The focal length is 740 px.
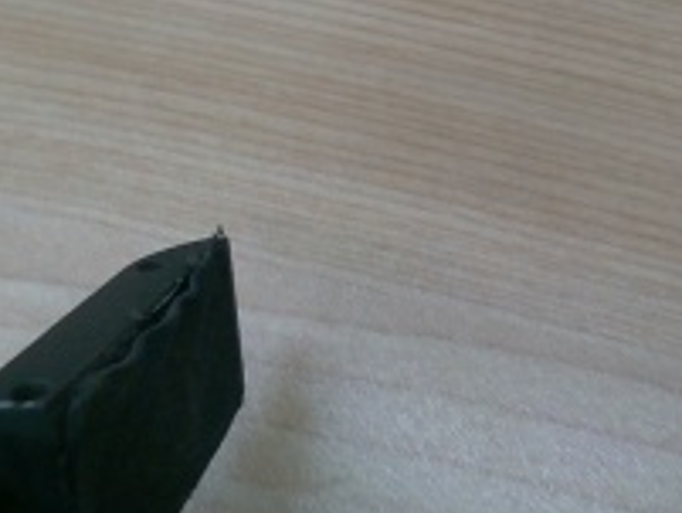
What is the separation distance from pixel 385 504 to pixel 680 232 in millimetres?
61

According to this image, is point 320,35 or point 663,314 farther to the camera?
point 320,35

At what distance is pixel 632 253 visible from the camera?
0.111m

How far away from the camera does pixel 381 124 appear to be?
0.129 metres

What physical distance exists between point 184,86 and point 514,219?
64mm

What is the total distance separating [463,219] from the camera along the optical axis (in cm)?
11.9

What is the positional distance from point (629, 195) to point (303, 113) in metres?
0.058

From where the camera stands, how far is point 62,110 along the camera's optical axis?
0.140m

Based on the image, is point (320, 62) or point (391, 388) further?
point (320, 62)

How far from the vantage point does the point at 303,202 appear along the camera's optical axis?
125mm

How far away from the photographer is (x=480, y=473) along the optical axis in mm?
102

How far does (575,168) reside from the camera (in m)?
0.119

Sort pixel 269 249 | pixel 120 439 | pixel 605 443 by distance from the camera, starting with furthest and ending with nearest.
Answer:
1. pixel 269 249
2. pixel 605 443
3. pixel 120 439

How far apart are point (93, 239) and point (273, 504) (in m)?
0.052

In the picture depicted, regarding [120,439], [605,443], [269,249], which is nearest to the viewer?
[120,439]

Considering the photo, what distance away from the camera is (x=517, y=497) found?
10.0 centimetres

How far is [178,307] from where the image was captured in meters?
0.079

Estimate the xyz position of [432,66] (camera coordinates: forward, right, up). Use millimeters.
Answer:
(132, 17, 34)

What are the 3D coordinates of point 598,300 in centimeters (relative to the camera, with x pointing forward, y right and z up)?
(10.9, 4.0, -0.7)

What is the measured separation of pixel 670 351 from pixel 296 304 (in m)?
0.057

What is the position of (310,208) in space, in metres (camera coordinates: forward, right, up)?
(0.124, -0.004, 0.008)

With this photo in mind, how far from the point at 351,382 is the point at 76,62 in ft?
0.262
